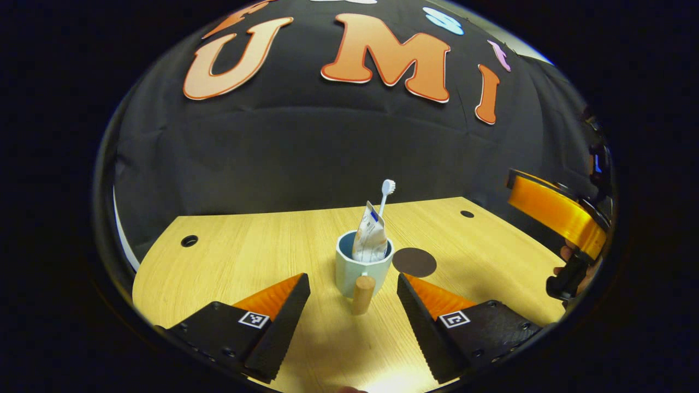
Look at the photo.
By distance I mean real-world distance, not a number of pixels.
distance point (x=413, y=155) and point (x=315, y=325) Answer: About 537 mm.
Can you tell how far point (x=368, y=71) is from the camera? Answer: About 330 mm.
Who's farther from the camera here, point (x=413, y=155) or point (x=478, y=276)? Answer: Point (x=413, y=155).
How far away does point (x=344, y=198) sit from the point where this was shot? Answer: About 533 mm.
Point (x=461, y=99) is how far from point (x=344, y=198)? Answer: About 571 mm.
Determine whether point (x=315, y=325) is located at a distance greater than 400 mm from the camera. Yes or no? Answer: No.
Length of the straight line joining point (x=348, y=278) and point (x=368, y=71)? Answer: About 511 mm.
